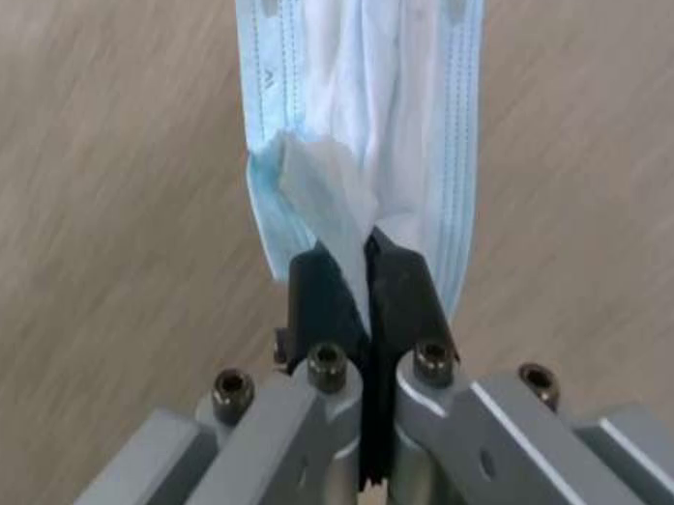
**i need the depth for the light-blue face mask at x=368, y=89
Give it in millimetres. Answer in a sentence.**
The depth is 145 millimeters.

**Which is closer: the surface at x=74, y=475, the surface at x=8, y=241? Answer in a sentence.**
The surface at x=74, y=475 is the nearer one.

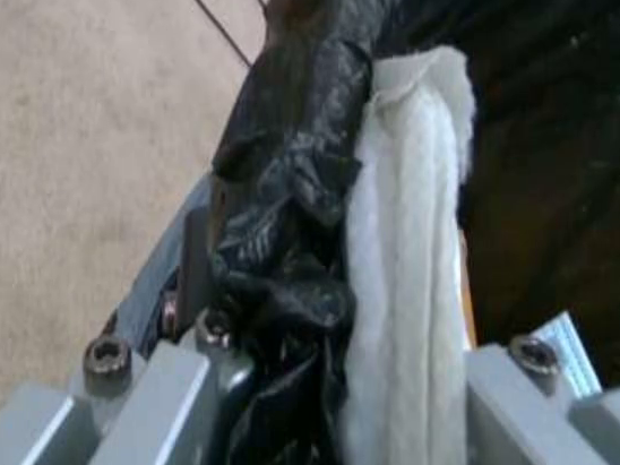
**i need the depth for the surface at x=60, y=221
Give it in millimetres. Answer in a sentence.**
The depth is 631 millimeters.

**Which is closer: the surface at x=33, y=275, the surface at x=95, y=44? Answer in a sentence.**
The surface at x=33, y=275 is the nearer one.

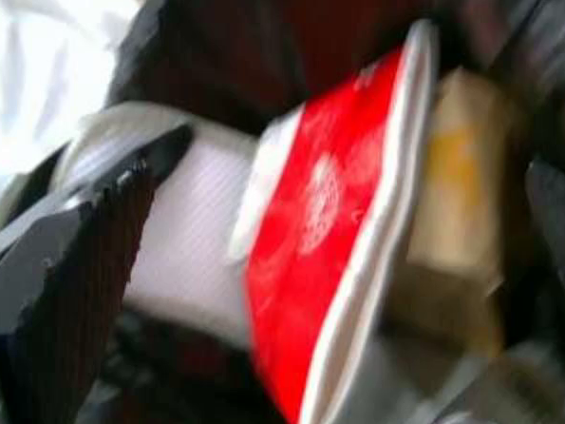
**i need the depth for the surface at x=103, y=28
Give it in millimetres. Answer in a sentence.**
The depth is 481 millimeters.

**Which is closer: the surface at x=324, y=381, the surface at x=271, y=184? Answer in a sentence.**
The surface at x=324, y=381 is the nearer one.

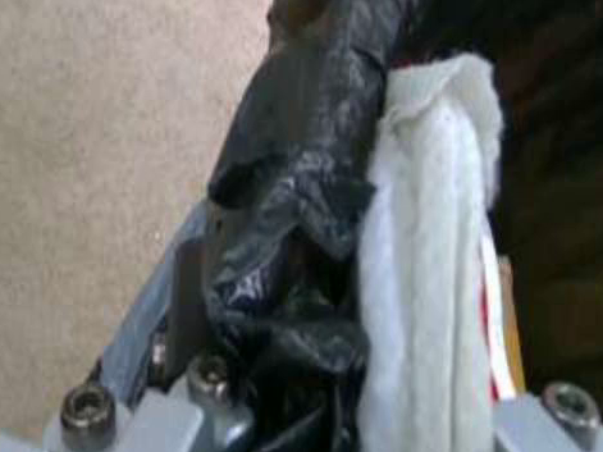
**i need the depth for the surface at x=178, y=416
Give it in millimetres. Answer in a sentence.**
The depth is 85 millimeters.

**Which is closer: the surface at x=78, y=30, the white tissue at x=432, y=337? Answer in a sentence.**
The white tissue at x=432, y=337 is the nearer one.

